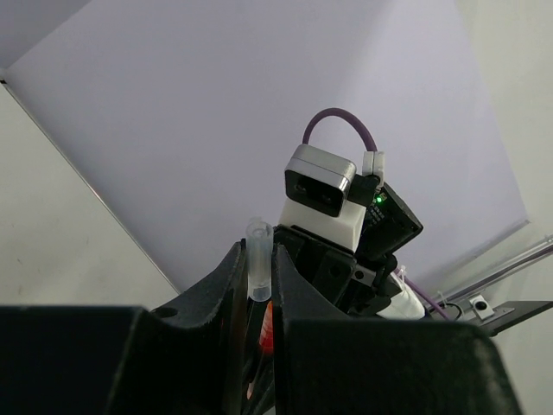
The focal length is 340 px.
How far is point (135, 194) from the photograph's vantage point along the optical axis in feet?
2.608

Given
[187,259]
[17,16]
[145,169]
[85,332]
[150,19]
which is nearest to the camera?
[85,332]

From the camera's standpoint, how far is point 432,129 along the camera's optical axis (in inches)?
31.02

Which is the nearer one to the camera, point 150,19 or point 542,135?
point 150,19

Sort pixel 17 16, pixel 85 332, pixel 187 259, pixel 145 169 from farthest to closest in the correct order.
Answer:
pixel 187 259 → pixel 145 169 → pixel 17 16 → pixel 85 332

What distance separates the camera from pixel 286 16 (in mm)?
696

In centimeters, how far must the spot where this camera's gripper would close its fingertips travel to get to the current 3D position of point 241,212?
68.0

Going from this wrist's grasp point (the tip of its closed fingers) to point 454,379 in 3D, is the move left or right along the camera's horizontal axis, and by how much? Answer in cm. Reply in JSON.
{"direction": "right", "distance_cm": 2.2}

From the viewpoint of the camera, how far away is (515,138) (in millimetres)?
811

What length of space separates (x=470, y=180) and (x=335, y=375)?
0.940m

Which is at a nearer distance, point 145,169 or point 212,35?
point 212,35

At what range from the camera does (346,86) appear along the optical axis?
74.7cm

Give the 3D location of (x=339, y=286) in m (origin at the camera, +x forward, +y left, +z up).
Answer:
(0.216, -0.041, -0.049)

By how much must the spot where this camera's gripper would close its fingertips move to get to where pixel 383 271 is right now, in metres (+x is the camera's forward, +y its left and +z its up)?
(0.186, -0.113, -0.044)

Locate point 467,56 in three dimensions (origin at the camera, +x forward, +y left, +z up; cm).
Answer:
(74.3, -42.6, 34.0)

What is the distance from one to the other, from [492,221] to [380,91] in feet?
1.510

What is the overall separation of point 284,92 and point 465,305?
697 mm

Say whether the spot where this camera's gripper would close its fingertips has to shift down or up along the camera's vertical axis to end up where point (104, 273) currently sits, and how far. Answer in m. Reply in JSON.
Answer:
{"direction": "down", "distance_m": 0.102}

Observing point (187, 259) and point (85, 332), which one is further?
point (187, 259)

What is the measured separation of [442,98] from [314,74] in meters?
0.301

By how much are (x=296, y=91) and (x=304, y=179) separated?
584 mm

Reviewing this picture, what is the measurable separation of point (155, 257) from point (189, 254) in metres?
0.087

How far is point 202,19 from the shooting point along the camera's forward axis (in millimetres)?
689

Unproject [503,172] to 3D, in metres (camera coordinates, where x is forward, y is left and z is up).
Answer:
(0.833, -0.568, 0.093)

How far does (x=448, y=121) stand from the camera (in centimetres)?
78.4

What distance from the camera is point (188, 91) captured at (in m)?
0.731

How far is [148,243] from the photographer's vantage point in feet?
2.741
